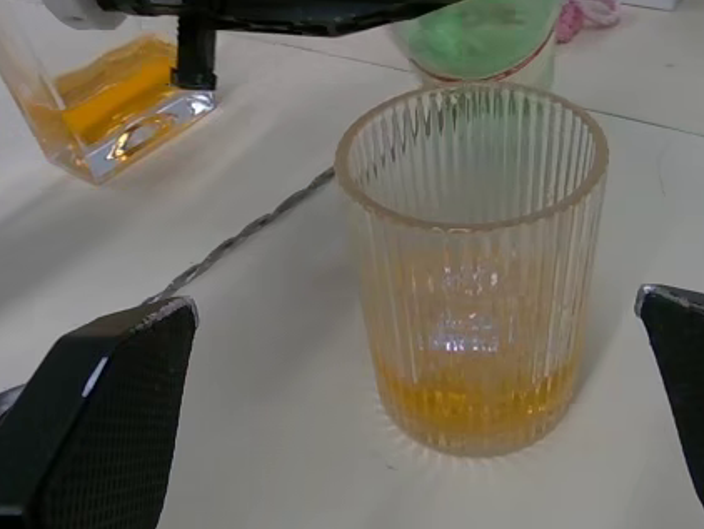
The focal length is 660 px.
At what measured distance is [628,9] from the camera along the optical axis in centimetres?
41.1

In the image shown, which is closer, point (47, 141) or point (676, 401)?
point (676, 401)

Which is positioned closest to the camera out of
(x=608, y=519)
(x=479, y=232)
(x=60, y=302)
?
(x=479, y=232)

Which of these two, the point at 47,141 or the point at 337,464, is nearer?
the point at 337,464

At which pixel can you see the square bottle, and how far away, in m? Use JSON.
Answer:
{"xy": [104, 89], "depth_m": 0.334}

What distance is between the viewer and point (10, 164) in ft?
1.239

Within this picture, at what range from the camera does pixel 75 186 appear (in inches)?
13.80

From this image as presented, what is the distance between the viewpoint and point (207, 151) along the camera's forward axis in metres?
0.358

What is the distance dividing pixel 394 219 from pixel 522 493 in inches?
3.84

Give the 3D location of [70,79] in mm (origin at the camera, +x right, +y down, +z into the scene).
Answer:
(-138, -91, 321)

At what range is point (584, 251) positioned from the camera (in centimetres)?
16.2

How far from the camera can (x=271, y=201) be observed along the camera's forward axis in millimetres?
316

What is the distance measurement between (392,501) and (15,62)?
0.272 meters

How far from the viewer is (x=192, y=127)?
37.9 cm

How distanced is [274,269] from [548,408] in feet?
0.428

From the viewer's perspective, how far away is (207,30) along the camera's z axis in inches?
8.38

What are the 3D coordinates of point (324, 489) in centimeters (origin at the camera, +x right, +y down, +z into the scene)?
(-0.9, 7.0, 20.4)

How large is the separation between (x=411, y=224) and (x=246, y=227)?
163mm
